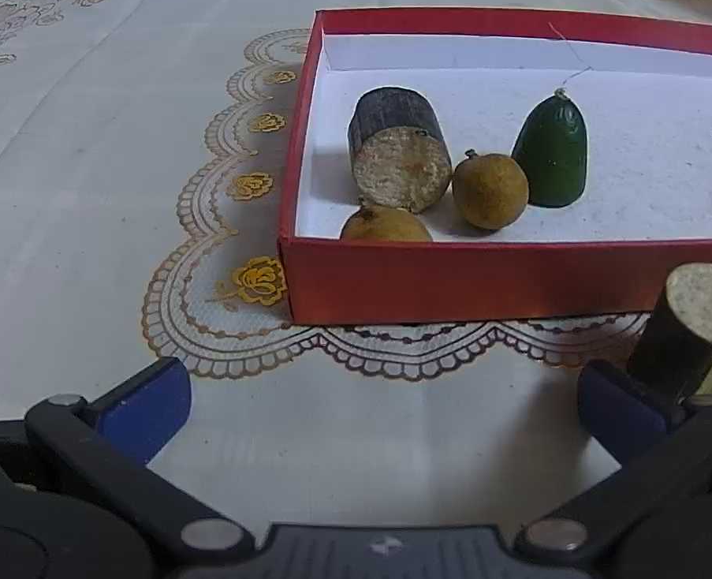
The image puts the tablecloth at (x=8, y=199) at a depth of 22 cm.
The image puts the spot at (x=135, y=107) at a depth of 28 cm.
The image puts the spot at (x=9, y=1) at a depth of 48 cm.
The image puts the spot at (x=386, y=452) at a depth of 14 cm.
